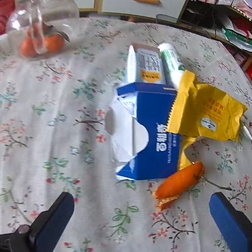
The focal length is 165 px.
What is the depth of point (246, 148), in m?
0.229
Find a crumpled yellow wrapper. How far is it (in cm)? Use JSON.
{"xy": [209, 114], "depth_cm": 18.7}
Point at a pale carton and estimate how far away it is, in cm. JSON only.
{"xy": [147, 66], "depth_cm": 20.0}
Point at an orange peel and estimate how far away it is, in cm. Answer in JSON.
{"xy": [181, 184], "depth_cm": 15.7}
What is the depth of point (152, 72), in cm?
19.6
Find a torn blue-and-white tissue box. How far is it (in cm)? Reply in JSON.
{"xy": [147, 140], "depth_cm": 16.2}
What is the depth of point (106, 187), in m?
0.162
